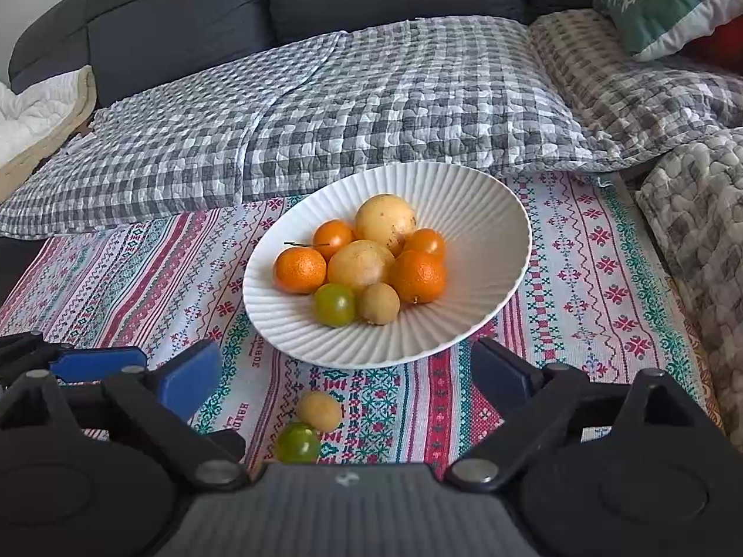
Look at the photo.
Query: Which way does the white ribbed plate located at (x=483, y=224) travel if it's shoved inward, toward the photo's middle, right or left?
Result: left
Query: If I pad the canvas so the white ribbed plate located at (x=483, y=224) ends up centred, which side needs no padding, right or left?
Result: left
